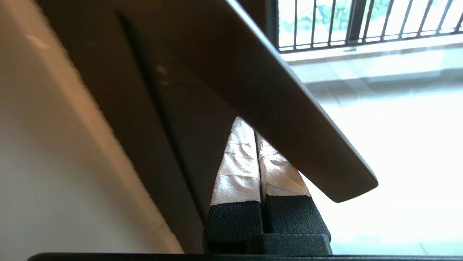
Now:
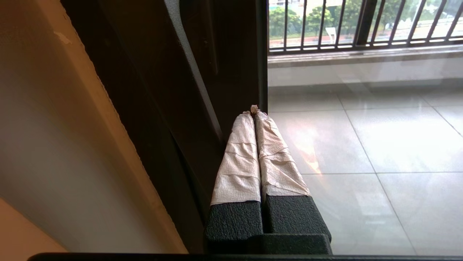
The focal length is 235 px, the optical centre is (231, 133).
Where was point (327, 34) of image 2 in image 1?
[318, 32]
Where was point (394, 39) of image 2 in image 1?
[386, 34]
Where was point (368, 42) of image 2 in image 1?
[360, 38]
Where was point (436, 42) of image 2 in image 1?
[427, 35]
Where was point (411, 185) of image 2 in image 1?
[413, 179]
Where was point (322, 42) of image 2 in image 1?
[315, 40]
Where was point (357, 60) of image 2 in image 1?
[352, 56]
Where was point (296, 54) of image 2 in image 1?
[289, 54]
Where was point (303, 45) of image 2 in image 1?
[296, 44]
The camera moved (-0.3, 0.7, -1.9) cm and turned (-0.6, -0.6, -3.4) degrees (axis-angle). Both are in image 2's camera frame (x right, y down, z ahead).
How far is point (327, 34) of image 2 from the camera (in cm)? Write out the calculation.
In image 1: (318, 32)
Lens distortion: small
With the camera's turn undone = (318, 32) rotated by (0.6, 0.6, 3.4) degrees = (327, 34)
Shift in x = 327 - 327 = 0 px, too small to triangulate
Estimated depth ≈ 157.9 cm
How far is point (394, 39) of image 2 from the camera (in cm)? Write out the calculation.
In image 1: (386, 34)
Lens distortion: small
With the camera's turn undone = (386, 34) rotated by (0.6, 0.6, 3.4) degrees = (396, 40)
Shift in x = 396 - 394 = 2 px, too small to triangulate
Estimated depth ≈ 155.9 cm
